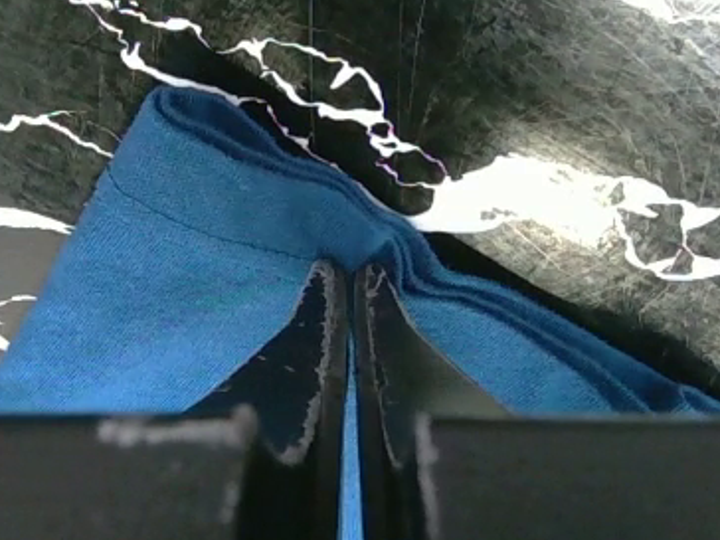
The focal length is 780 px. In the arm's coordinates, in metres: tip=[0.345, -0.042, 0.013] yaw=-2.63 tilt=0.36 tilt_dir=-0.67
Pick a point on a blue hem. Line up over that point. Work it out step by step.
Blue hem: at (234, 194)
Where the gripper would land: (355, 265)
Offset right in the image ≈ -0.020 m
Offset up in the image ≈ 0.022 m
Image right, in the arm's axes = (cos(yaw), sin(yaw)) = (cos(-2.63), sin(-2.63)) = (-0.872, -0.490)
Image up, in the arm's axes = (-sin(yaw), cos(yaw)) = (0.490, -0.872)
Move = offset right × image right + offset up × image up = -0.020 × (-0.872, -0.490) + 0.022 × (0.490, -0.872) = (0.028, -0.009) m
Goal = tip + move = (0.345, -0.042) + (0.028, -0.009) = (0.373, -0.051) m
Length of the move = √(0.028² + (-0.009)²) = 0.029 m
Lined up before moving (within 0.02 m)? 0.029 ≥ 0.02, so no
